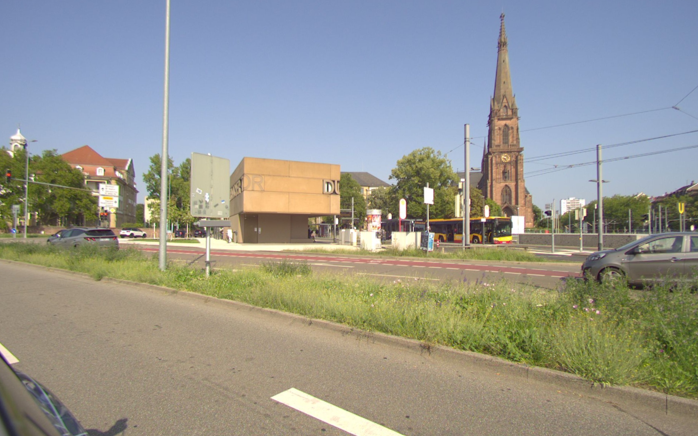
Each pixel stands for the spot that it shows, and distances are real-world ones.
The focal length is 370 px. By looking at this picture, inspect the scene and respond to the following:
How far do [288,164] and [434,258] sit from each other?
20.2 meters

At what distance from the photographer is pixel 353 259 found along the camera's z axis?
1906 centimetres

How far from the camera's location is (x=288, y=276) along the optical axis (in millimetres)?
9280

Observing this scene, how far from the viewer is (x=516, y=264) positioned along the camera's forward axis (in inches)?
629

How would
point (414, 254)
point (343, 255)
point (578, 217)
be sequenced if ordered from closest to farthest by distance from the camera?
point (414, 254) → point (343, 255) → point (578, 217)

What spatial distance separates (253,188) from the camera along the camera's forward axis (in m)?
32.6

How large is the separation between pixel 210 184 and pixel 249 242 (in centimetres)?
2723

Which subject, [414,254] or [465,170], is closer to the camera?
[414,254]

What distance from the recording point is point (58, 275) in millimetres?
11896

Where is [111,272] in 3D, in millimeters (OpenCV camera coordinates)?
(-6549, 1449, 10112)

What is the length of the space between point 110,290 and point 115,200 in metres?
36.5

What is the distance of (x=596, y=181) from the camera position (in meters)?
25.2

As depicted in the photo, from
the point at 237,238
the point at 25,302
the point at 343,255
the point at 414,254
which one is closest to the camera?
the point at 25,302

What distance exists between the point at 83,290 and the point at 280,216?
1114 inches

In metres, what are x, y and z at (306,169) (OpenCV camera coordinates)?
(-3.97, -4.42, 34.54)

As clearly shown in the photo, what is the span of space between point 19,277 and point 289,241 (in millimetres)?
26245

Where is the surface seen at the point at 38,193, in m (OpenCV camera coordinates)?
(-64.96, -4.96, 76.72)

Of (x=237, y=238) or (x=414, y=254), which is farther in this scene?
(x=237, y=238)

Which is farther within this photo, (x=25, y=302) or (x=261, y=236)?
(x=261, y=236)

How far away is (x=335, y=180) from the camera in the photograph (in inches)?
1406

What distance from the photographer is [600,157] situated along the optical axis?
25.1m

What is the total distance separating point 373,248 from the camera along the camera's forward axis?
21.2 metres

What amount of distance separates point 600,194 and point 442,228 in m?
23.0
